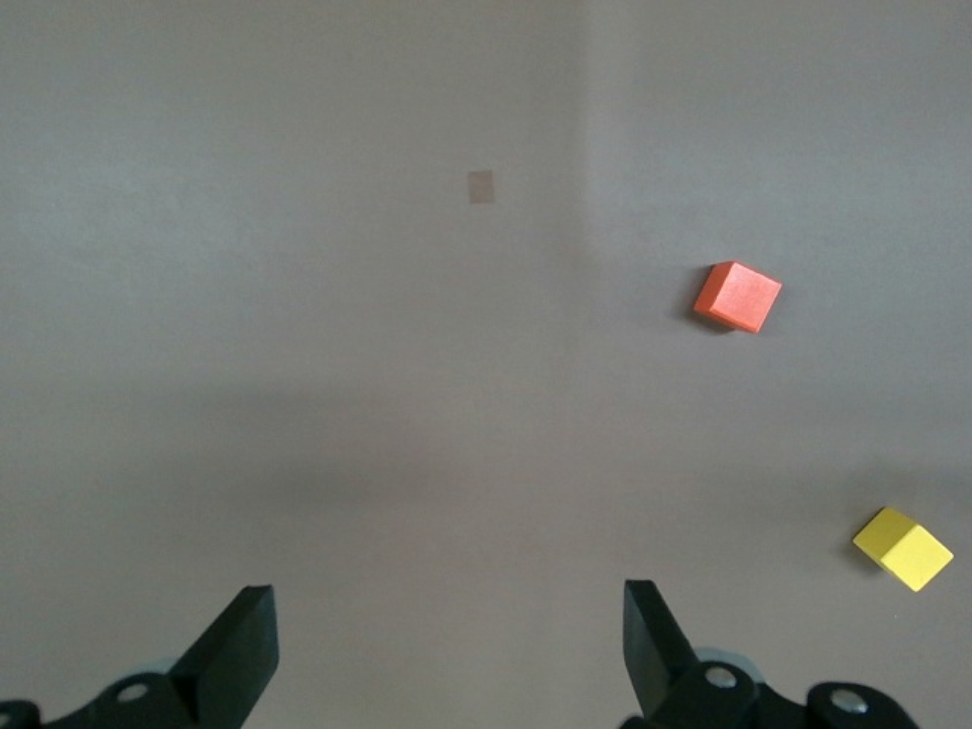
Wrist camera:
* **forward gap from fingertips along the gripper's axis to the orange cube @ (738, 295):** 0.368 m.
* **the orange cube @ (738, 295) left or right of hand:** Right.
